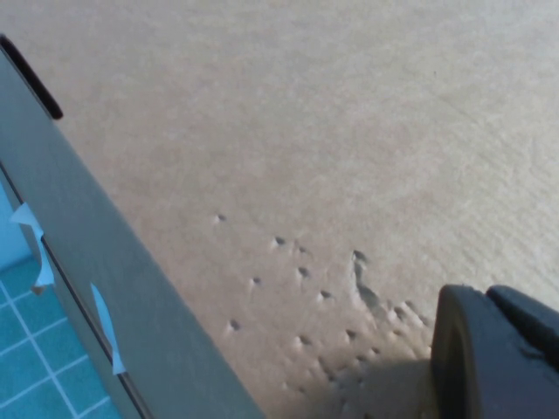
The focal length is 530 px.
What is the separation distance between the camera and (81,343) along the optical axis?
0.447 meters

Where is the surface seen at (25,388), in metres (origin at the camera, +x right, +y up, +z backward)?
(-0.197, -0.137, -0.422)

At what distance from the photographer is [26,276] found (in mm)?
491

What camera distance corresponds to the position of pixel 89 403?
0.418 meters

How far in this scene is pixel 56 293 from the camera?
1.447 ft

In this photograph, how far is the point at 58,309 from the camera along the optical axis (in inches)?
18.50

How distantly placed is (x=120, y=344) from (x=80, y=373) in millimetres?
202

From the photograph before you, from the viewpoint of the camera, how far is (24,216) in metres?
0.354

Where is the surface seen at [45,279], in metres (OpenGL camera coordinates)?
(-0.165, -0.047, -0.384)

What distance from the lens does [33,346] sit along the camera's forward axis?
0.446 meters

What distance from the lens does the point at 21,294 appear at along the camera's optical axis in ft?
1.567

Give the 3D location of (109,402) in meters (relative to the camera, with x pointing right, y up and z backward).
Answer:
(-0.130, -0.147, -0.419)

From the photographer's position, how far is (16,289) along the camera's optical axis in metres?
0.481
